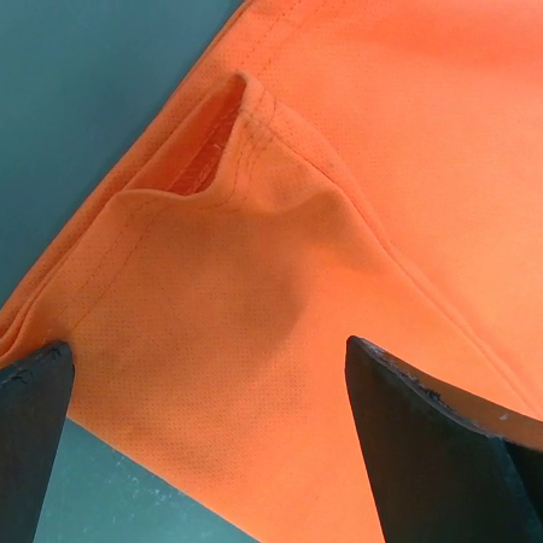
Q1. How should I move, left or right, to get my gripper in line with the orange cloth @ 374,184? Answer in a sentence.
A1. Aligning the TCP with the orange cloth @ 374,184 requires a shift to the right.

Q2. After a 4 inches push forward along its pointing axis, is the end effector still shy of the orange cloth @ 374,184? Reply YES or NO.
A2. NO.

